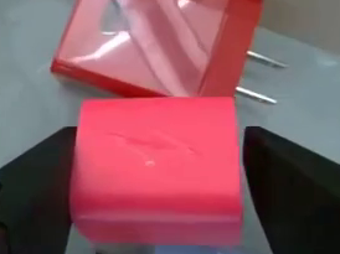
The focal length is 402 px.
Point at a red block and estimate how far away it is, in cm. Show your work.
Pixel: (157, 170)
Endpoints: (72, 171), (240, 171)
Size in pixels = 240 - 72 = 168 px
Actual size: about 3.7 cm
Distance = focal length * actual size / size in pixels = 402 * 3.7 / 168 = 8.9 cm
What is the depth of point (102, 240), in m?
0.097
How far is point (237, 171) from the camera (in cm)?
8.7
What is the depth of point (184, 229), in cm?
8.9
